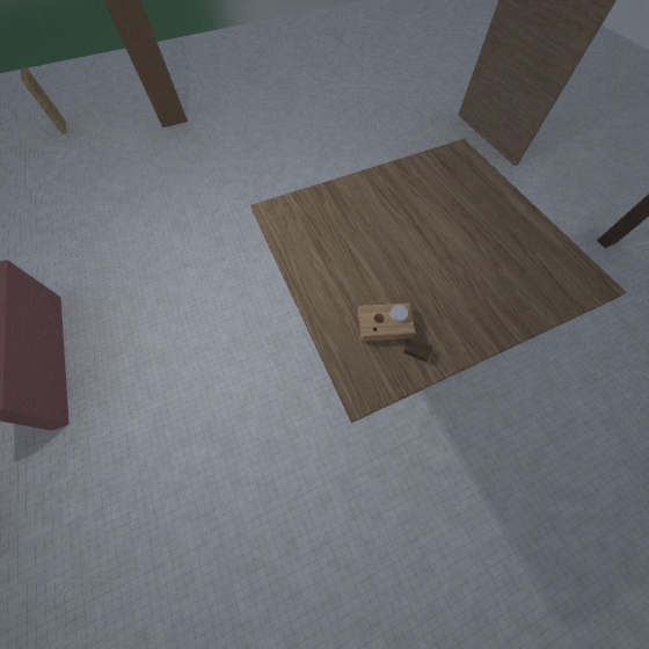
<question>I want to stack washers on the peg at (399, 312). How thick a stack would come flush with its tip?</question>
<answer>around 0.5 inches</answer>
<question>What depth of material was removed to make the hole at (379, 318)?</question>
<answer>around 0.8 inches</answer>
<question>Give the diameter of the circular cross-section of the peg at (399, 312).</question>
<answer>around 1.8 inches</answer>
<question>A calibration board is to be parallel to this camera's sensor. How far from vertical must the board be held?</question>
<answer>around 63 degrees</answer>
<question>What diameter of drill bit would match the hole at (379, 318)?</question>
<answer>around 1.1 inches</answer>
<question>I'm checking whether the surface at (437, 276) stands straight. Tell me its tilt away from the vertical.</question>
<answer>around 90 degrees</answer>
